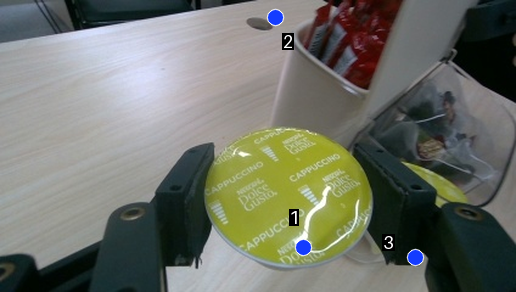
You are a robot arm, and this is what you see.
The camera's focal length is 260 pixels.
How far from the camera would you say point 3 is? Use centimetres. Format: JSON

{"answer_cm": 7.3}

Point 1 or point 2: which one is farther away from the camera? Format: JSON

{"answer": "point 2"}

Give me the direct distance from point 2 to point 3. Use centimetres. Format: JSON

{"answer_cm": 53.4}

